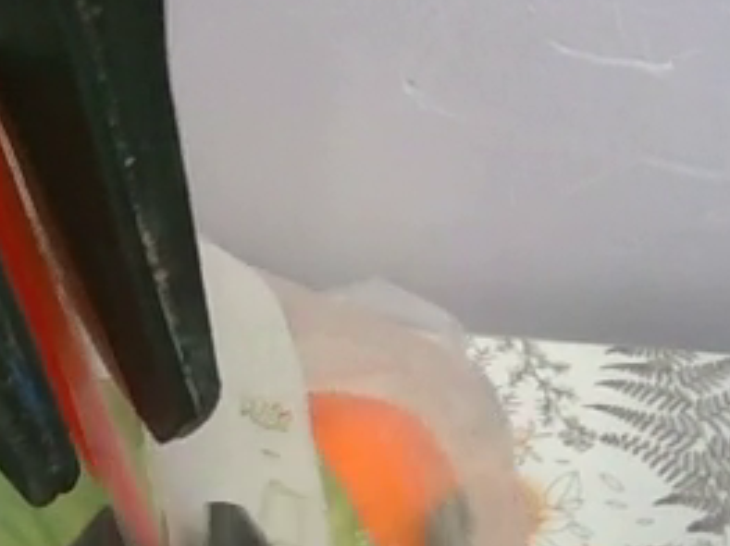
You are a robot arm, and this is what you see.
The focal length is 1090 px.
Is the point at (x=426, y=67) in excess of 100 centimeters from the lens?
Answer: no
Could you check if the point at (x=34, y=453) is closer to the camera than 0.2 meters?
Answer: yes
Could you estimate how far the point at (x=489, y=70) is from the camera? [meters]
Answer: about 0.568 meters
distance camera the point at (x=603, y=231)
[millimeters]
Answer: about 616 millimeters
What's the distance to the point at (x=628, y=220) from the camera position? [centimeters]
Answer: about 61.0 centimeters
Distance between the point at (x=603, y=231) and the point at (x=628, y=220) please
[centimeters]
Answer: about 1.4 centimeters
